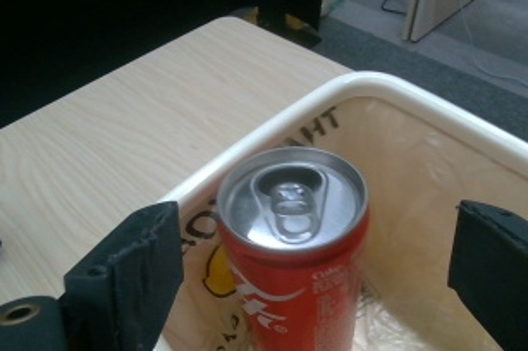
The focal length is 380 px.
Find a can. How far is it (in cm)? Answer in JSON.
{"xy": [293, 193], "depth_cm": 13.9}
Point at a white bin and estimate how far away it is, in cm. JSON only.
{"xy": [435, 157], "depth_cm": 18.1}
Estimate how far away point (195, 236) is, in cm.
16.0
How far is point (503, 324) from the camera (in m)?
0.08
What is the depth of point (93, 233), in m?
0.32
